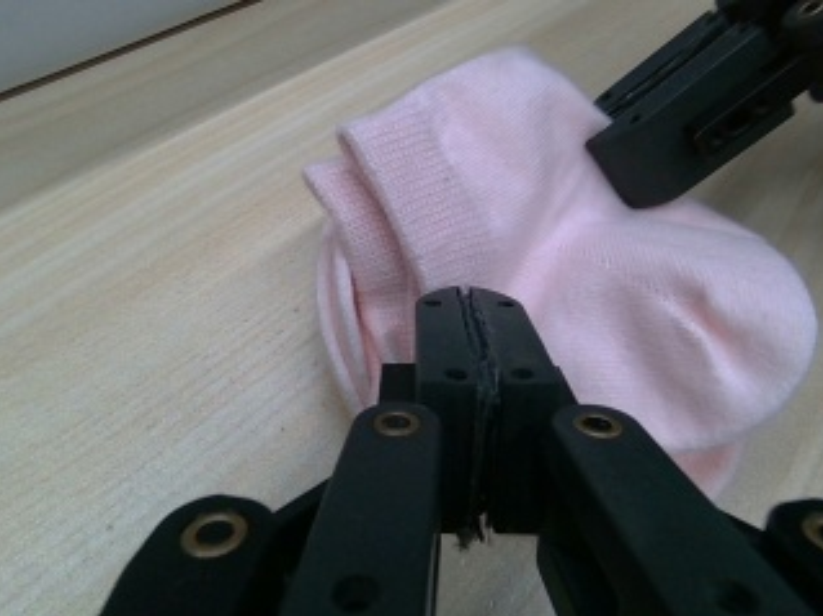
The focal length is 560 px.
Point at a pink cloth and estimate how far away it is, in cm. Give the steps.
Location: (465, 197)
Opposite edges: (341, 148), (731, 466)
Span in pixels = √((731 − 341)² + (466 − 148)²) = 503 px
True span ≈ 9.4 cm
Distance = focal length × true span ÷ span in pixels = 560 × 9.4 ÷ 503 = 10.5 cm
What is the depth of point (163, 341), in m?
0.121
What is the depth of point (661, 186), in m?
0.125
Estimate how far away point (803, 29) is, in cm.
10.5
